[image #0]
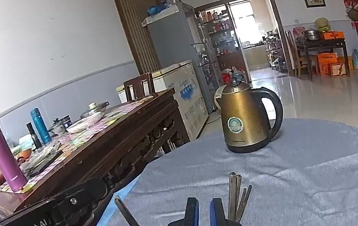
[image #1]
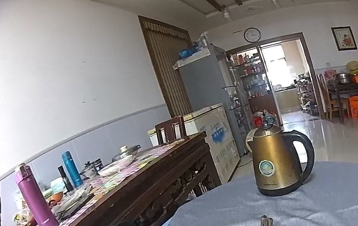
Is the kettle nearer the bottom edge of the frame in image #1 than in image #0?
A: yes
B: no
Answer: A
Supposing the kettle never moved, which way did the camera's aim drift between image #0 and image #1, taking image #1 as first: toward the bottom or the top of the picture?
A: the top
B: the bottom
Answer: B
